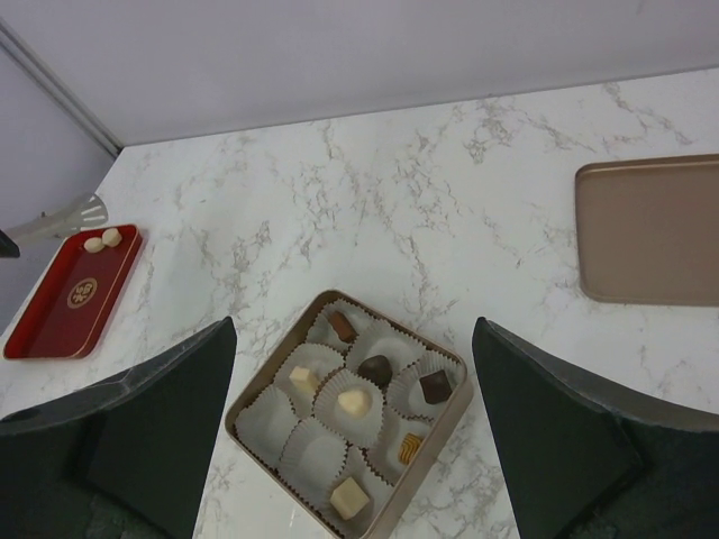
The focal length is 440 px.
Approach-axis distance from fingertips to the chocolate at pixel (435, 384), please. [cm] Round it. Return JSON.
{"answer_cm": 11}
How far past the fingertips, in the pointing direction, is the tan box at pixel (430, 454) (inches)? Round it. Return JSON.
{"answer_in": 2}
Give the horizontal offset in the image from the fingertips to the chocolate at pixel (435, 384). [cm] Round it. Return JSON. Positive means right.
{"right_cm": 8}
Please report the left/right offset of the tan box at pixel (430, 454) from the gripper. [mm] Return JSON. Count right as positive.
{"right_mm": 67}
